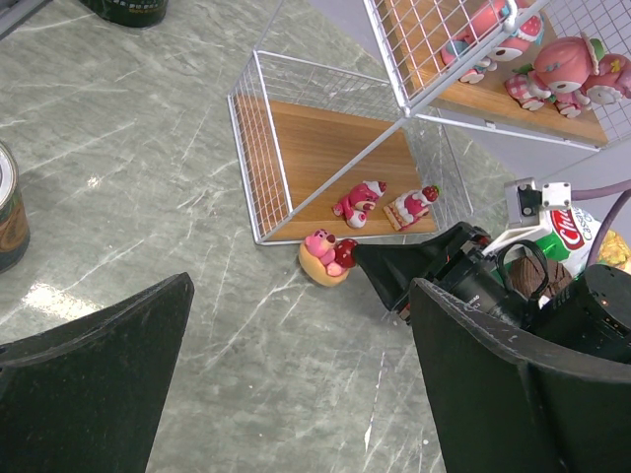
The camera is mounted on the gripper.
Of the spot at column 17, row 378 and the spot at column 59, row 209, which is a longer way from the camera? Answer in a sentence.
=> Comparing the spot at column 17, row 378 with the spot at column 59, row 209, the object at greater depth is the spot at column 59, row 209.
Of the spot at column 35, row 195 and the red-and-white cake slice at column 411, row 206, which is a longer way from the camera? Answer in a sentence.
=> Comparing the spot at column 35, row 195 with the red-and-white cake slice at column 411, row 206, the object at greater depth is the red-and-white cake slice at column 411, row 206.
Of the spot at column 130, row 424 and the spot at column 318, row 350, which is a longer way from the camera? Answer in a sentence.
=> Comparing the spot at column 130, row 424 with the spot at column 318, row 350, the object at greater depth is the spot at column 318, row 350.
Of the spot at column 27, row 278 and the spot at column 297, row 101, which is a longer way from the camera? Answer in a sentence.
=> Comparing the spot at column 27, row 278 with the spot at column 297, row 101, the object at greater depth is the spot at column 297, row 101.
